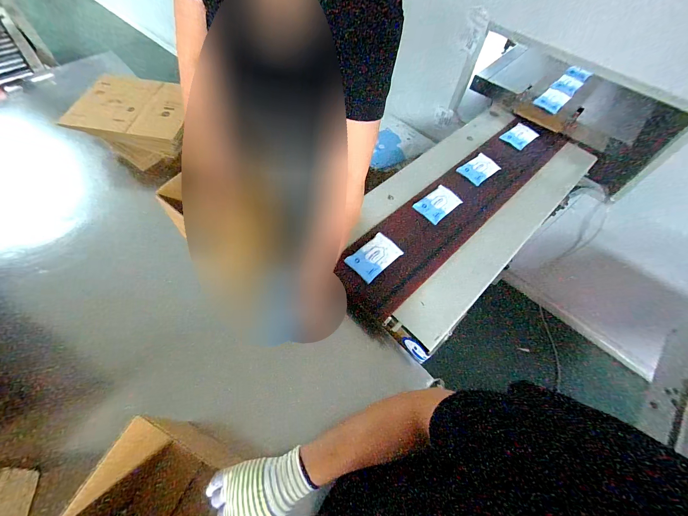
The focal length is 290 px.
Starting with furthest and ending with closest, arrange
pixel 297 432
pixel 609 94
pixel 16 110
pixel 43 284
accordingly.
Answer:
pixel 16 110, pixel 609 94, pixel 43 284, pixel 297 432

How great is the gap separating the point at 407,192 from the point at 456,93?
3.036ft

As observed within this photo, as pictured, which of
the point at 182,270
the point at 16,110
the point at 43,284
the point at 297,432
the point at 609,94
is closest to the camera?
the point at 297,432

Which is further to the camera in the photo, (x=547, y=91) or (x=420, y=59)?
(x=420, y=59)

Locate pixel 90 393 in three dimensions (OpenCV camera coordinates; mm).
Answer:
(-845, 451, 973)

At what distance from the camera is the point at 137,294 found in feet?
3.558

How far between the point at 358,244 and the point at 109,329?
3.092 feet

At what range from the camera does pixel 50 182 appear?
1.736m

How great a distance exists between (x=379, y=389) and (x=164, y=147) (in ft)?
3.548

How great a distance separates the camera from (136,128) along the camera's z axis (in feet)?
3.194

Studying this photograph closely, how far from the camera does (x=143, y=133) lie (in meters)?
0.985

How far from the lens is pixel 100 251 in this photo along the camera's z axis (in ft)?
3.361

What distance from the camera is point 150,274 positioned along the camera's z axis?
1.114 metres

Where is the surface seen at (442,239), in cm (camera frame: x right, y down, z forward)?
(28.8, -5.2, 85.0)

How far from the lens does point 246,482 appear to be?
1.341 ft

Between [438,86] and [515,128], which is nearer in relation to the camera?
[515,128]

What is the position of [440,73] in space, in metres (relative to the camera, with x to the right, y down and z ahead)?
(0.499, -0.958, 1.514)

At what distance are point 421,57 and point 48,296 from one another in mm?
1881

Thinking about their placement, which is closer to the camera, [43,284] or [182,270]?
[43,284]

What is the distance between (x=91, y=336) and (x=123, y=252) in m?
0.301

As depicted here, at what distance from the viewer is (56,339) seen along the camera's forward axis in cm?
92.3

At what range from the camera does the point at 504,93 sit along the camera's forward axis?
1.459m

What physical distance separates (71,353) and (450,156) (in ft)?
4.934
